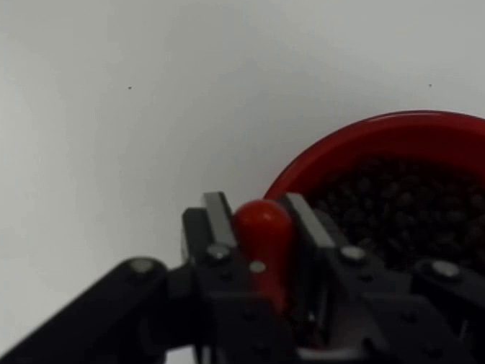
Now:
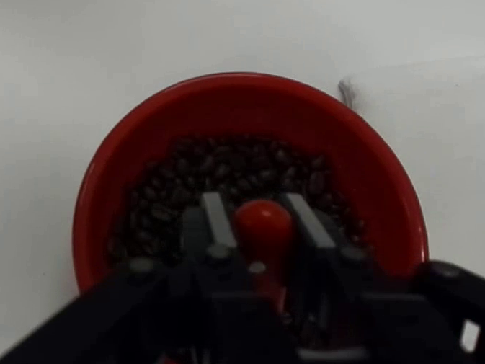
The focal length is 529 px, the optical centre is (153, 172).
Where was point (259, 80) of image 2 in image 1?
[482, 125]
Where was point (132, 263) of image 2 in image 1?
on the gripper
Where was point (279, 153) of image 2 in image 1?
[475, 197]
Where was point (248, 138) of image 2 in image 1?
[445, 171]
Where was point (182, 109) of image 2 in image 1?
[383, 137]
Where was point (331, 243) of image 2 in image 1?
on the gripper
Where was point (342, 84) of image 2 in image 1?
out of view
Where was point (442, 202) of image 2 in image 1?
out of view
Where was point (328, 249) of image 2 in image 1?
on the gripper
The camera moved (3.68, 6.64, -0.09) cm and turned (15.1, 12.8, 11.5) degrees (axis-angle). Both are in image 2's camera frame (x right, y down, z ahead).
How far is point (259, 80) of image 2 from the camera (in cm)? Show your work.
In image 1: (482, 125)
Lens distortion: small
Corrected for the turn = (482, 125) rotated by (-15.1, -12.8, -11.5) degrees = (335, 215)
Parallax in y = 215 − 80 = 135 px
Pixels from centre = 215 − 172 = 43 px
Depth = (focal length × move down − pixels from centre × move ahead) ÷ parallax = (529 × 6.64 − 43 × (-0.09)) ÷ 135 = (3512.56 − (-3.87)) ÷ 135 = 3516.43 ÷ 135 = 26.0 cm
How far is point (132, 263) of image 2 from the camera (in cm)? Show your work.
In image 1: it moves with the camera, so can't triangulate
Depth by eye ≈ 12.0 cm
